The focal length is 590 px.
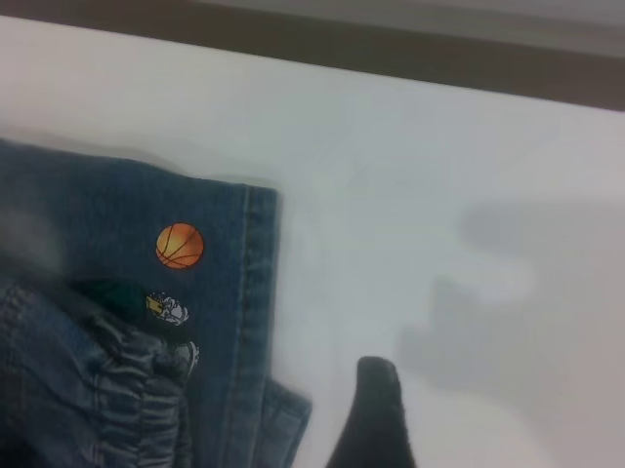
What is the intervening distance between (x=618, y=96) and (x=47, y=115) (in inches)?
14.68

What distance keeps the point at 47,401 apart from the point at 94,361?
42 millimetres

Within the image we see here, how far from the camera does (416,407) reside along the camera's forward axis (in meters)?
0.353

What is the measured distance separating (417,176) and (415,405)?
138mm

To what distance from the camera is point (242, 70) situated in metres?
0.395

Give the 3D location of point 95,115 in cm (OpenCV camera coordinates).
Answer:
(-14.4, -8.4, 40.7)

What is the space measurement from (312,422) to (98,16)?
1.051ft

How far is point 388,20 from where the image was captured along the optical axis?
0.398 metres

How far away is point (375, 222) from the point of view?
36.9 cm

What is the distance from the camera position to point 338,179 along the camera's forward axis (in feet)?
1.234

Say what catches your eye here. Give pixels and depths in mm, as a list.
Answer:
- pants [106,245]: 372 mm
- dark strip [390,53]: 396 mm

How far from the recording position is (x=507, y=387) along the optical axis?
0.347 meters

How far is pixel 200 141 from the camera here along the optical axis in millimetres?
393

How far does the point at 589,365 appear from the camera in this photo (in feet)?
1.122

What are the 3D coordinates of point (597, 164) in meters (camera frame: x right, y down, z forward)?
(0.171, -0.044, 0.354)
